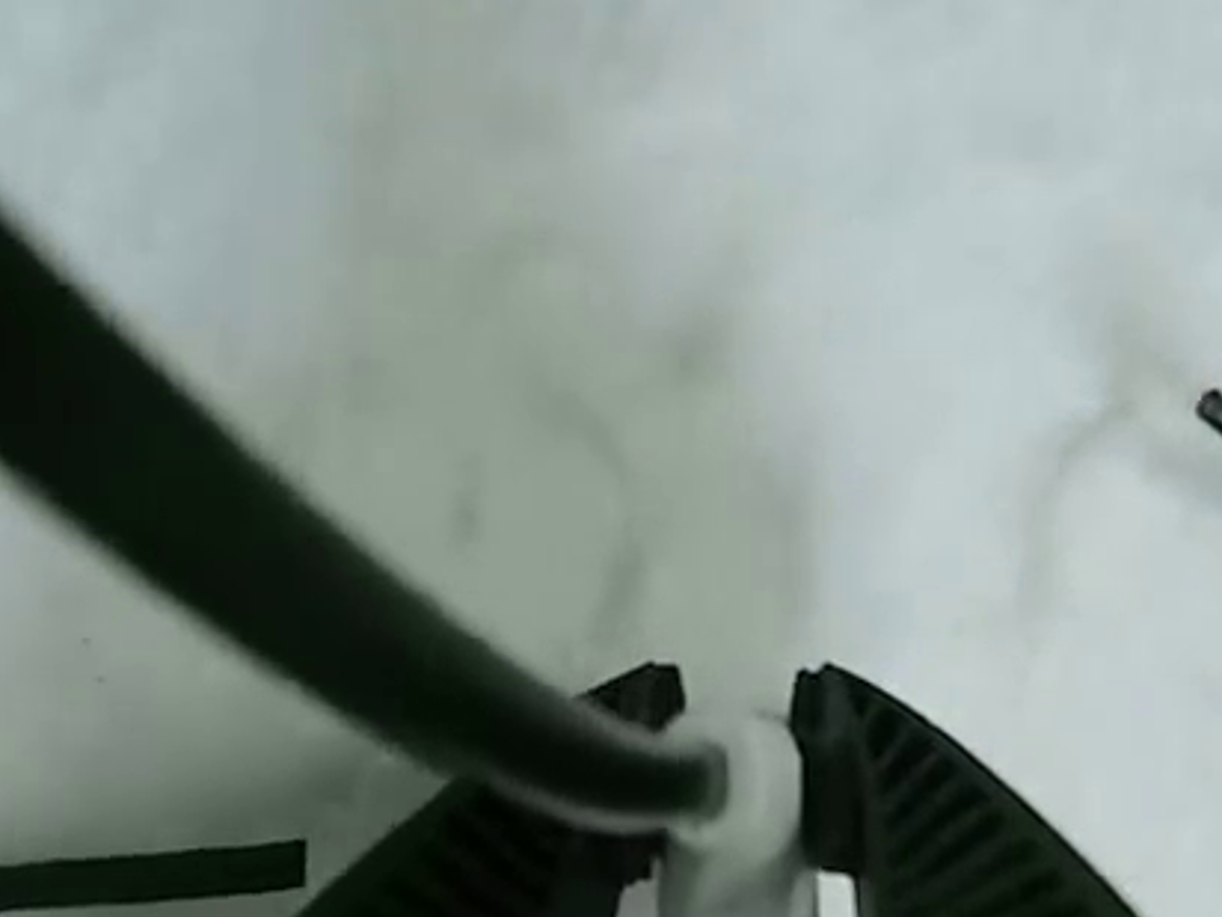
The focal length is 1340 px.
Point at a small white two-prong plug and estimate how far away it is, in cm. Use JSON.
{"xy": [734, 900], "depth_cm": 12.3}
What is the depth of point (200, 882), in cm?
15.7
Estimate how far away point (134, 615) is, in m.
0.159
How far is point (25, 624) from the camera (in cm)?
15.9
